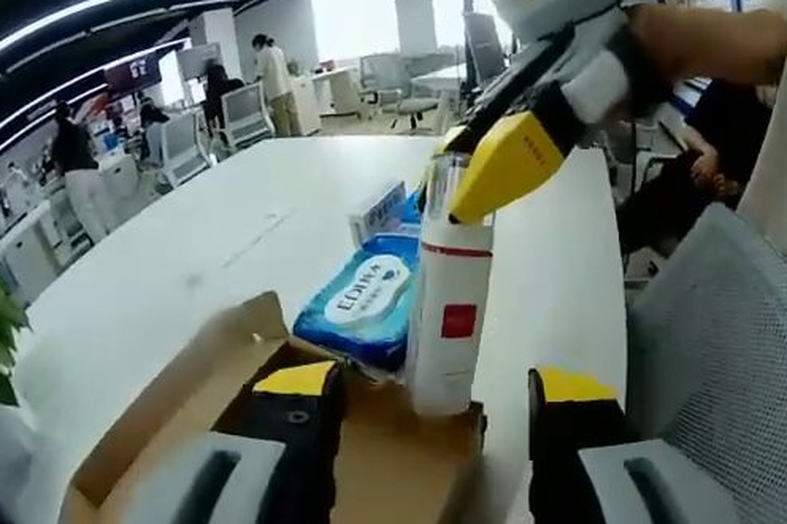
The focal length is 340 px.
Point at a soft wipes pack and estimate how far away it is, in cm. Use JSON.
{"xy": [359, 315], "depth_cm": 30.8}
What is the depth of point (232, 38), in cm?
447.2
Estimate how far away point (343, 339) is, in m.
0.282
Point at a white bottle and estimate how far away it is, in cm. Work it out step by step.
Pixel: (446, 316)
Endpoints: (418, 282), (487, 290)
Size in pixels = √((487 - 418)² + (290 - 282)²) = 69 px
Real size ≈ 2.8 cm
Depth = focal length × real size / size in pixels = 340 × 2.8 / 69 = 13.8 cm
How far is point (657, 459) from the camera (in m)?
0.044
